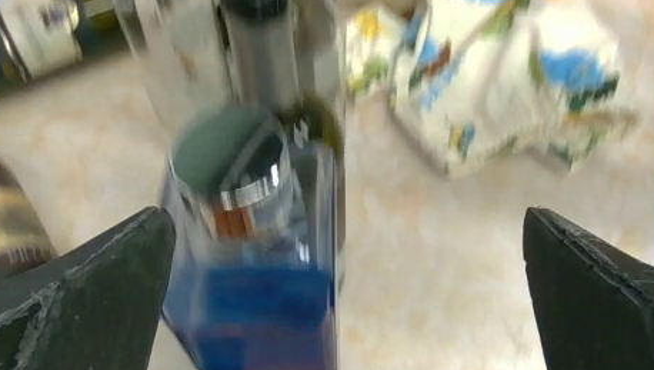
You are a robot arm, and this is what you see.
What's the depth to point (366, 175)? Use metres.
about 0.543 metres
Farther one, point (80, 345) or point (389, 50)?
point (389, 50)
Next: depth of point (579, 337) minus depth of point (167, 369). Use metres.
about -0.344 metres
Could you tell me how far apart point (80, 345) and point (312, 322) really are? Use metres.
about 0.121 metres
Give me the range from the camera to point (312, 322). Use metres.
about 0.215 metres
